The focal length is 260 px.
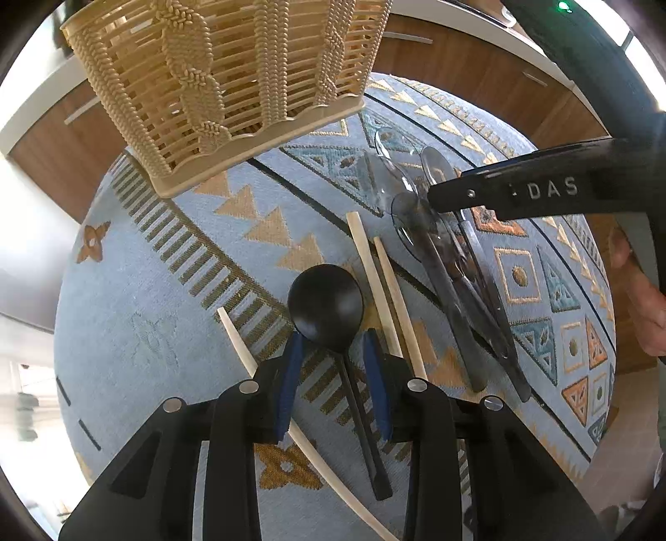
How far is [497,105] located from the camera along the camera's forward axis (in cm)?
49.2

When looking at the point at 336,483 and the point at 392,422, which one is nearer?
the point at 392,422

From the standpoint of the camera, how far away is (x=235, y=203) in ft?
0.490

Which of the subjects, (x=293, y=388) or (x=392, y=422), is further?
(x=293, y=388)

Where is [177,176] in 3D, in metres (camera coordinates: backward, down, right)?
(-0.136, -0.065, -0.102)

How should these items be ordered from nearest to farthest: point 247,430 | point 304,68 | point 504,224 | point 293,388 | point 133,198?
point 247,430 → point 293,388 → point 304,68 → point 133,198 → point 504,224

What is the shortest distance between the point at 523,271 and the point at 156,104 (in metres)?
0.264

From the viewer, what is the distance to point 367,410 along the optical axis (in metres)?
0.122

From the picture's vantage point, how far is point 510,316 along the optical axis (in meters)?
0.148

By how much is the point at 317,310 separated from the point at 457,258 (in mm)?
100

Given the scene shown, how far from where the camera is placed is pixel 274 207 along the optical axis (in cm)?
15.1

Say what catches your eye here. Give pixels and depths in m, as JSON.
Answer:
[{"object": "black spoon", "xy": [329, 308], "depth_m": 0.119}, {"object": "beige slatted utensil basket", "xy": [225, 83], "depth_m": 0.099}, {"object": "cloth-covered table", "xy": [137, 291], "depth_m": 0.125}]

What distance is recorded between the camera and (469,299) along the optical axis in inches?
5.80

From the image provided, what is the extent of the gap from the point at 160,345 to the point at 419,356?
0.147 metres

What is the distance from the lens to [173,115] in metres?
0.097

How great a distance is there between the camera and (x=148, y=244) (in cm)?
13.5

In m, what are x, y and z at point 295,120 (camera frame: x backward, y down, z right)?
(-0.157, -0.110, -0.026)

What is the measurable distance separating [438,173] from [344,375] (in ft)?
0.521
